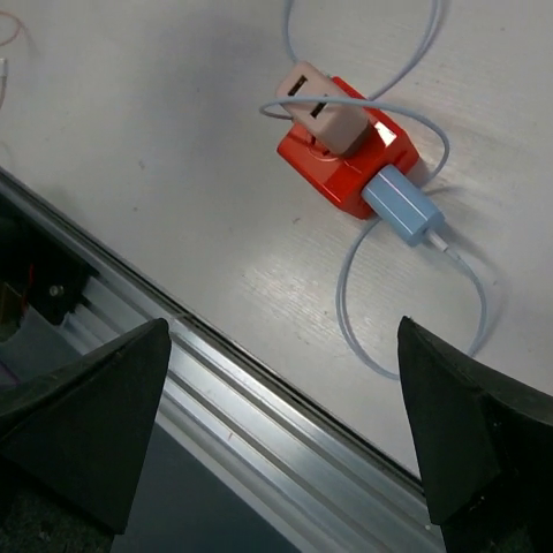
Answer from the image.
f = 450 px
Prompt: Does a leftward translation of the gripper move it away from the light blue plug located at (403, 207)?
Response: Yes

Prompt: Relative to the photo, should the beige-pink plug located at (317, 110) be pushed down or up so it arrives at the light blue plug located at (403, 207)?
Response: Down

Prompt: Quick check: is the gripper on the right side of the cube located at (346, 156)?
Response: No

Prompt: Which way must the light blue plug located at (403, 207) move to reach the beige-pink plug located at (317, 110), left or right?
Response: Left

